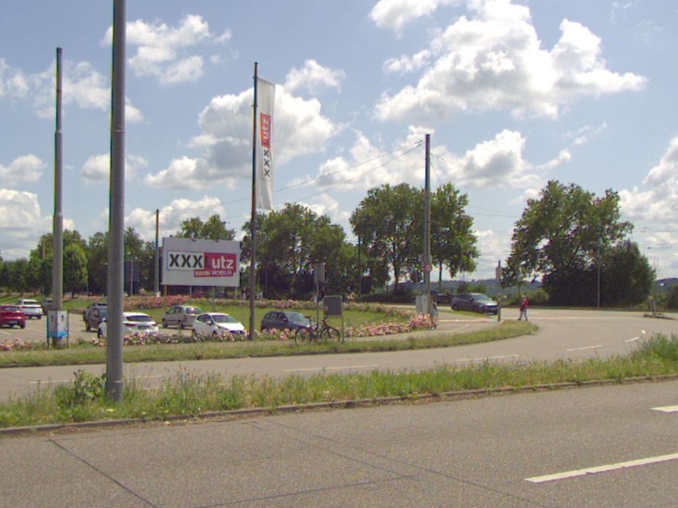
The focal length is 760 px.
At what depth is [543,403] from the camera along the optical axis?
9.56m

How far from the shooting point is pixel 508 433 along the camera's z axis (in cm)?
760

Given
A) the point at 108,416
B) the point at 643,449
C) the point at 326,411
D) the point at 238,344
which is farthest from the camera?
the point at 238,344

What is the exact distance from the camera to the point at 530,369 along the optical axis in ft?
38.9

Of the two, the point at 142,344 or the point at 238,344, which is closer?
the point at 142,344

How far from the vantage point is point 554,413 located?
8.86 meters

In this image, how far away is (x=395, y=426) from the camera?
7744 millimetres

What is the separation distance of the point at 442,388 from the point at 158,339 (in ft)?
47.3

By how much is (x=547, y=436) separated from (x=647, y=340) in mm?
8976

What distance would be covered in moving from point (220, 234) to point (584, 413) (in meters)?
65.3

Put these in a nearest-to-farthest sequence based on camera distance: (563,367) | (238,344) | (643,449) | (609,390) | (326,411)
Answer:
(643,449) < (326,411) < (609,390) < (563,367) < (238,344)

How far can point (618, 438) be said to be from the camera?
7.57m

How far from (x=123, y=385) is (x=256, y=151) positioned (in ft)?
74.2

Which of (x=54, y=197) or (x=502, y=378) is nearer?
(x=502, y=378)

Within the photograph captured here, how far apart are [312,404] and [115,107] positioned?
4.04 meters

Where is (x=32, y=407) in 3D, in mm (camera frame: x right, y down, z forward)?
(-3262, 1558, 7732)

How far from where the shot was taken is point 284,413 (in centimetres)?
819

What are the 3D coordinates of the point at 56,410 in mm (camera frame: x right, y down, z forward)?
(-2900, 1543, 7482)

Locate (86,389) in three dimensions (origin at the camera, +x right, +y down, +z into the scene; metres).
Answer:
(-2.87, 1.47, 8.31)

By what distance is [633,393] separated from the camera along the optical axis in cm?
1060

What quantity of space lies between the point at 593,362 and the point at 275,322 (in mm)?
19403

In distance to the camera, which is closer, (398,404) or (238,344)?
(398,404)

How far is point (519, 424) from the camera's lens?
8.05 m
